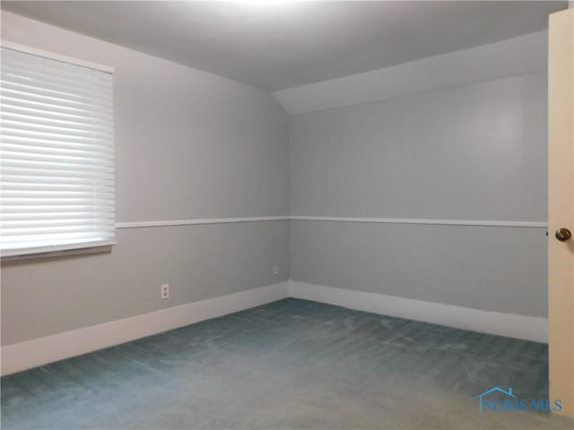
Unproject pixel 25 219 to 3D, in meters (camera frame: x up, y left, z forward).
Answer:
(-0.03, 1.69, 2.66)

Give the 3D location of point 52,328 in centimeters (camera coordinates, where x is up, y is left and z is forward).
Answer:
(-77, 159, 280)

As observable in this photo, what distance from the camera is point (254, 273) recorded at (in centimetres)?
428

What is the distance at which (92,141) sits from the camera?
2.99 meters

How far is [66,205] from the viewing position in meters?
2.88

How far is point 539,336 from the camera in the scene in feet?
10.3

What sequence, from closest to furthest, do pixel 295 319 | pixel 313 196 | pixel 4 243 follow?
pixel 4 243
pixel 295 319
pixel 313 196

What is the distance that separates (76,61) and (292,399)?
8.66ft

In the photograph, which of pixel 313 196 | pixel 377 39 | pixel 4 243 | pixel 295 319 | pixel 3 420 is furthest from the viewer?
pixel 313 196

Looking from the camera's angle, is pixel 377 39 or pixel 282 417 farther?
pixel 377 39

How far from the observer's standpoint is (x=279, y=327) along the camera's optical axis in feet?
11.6

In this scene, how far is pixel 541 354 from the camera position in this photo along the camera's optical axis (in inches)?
113

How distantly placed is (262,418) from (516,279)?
2.36 m

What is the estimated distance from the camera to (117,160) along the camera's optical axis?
313 cm

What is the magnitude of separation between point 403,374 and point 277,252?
2.26 meters

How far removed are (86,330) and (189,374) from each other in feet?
3.10

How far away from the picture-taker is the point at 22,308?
2660mm

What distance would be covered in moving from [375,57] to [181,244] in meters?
2.28

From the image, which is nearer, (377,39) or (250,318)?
(377,39)

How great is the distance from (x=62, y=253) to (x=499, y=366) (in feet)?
9.88

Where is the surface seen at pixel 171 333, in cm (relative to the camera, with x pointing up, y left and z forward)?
(-97, 94, 336)

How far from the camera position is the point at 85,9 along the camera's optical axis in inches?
100.0
